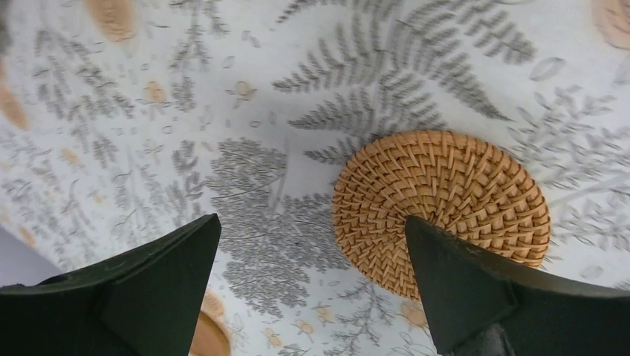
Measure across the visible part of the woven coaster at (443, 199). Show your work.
Physical span ≈ 9.6 cm
Opposite edges: (337, 236), (535, 181)
Span in the image = √((535 − 337)² + (236 − 181)²) = 205 px
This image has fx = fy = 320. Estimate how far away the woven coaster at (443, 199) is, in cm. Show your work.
Depth = focal length × physical span / span in the image = 320 × 9.6 / 205 = 15.0 cm
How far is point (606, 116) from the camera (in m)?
0.11
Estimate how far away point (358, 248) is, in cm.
17.4
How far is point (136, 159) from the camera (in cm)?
23.2
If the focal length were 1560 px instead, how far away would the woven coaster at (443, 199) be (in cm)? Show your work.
Depth = focal length × physical span / span in the image = 1560 × 9.6 / 205 = 73.1 cm
